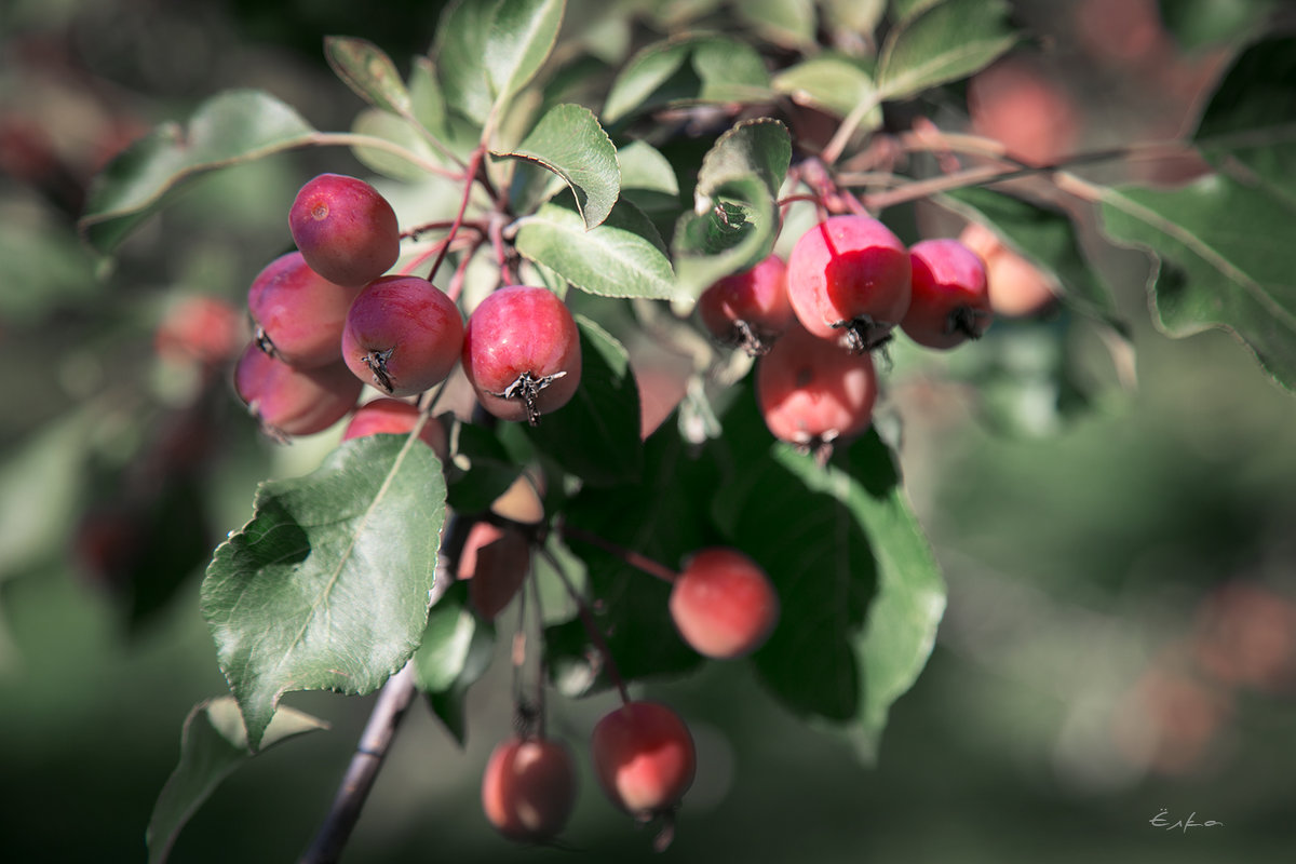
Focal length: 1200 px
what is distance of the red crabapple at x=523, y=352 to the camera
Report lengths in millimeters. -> Roughly 184 mm from the viewpoint.
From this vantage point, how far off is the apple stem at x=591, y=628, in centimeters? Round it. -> That's 25 cm.
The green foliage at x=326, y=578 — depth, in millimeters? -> Approximately 189 mm.
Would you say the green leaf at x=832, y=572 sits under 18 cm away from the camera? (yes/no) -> no
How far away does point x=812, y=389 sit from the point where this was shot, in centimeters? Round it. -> Somewhere near 21 cm.
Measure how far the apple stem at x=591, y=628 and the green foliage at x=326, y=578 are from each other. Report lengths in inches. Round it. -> I'd say 3 in.
